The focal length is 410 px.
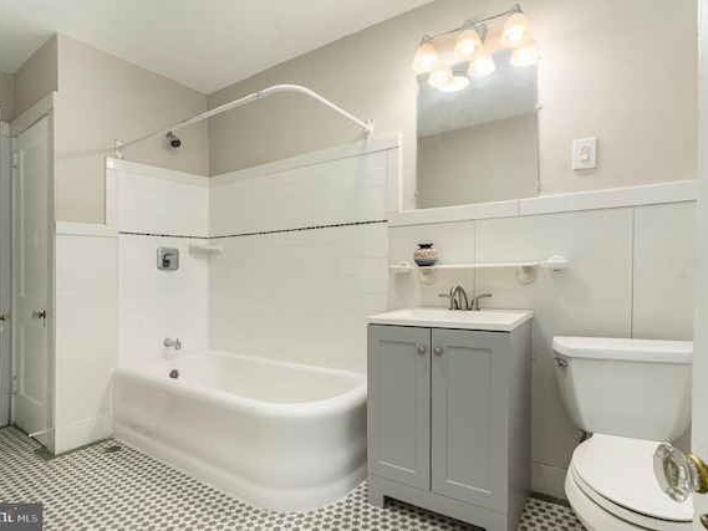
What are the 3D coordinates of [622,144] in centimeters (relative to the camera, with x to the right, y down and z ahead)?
(116, -52, 176)

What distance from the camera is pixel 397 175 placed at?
91.4 inches

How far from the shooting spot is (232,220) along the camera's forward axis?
10.3ft

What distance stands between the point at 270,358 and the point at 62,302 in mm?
1307

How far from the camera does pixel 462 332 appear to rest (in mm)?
1618

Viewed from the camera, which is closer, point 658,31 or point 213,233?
point 658,31

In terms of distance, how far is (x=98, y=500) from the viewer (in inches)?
75.0

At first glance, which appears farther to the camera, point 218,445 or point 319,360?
point 319,360

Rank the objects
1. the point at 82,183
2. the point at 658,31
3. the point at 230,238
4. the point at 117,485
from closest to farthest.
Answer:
the point at 658,31 → the point at 117,485 → the point at 82,183 → the point at 230,238

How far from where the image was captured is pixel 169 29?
2445mm

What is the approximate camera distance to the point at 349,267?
2.52 meters

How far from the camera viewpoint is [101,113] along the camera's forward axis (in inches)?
104

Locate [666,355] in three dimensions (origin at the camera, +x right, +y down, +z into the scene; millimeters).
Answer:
(1095, 314, 1426)

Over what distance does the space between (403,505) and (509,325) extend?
1008 mm

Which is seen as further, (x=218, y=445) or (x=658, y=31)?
(x=218, y=445)

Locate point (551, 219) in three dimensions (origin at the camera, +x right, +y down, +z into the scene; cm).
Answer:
(92, -21, 189)

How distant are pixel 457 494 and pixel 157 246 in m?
2.49

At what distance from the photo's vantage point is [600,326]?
179 cm

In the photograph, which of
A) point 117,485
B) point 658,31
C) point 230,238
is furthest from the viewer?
point 230,238

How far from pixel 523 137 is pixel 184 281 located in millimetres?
2514

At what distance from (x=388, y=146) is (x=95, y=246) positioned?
195 centimetres

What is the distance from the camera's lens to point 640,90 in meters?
1.72

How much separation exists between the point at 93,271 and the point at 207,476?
1467 millimetres
